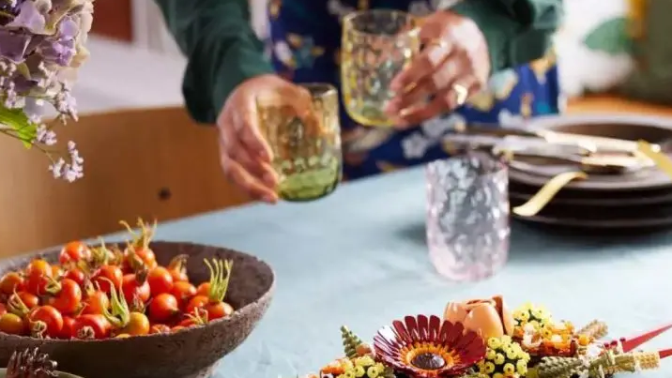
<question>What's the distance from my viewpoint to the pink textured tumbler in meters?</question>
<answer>Its depth is about 1.65 m.</answer>
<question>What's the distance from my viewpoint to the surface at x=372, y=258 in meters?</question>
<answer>Its depth is about 1.70 m.</answer>
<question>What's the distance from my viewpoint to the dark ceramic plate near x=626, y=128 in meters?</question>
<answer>Its depth is about 1.93 m.</answer>
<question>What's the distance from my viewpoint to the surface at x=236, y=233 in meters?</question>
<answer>Its depth is about 1.77 m.</answer>
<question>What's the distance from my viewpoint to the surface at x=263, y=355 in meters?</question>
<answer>Its depth is about 1.49 m.</answer>
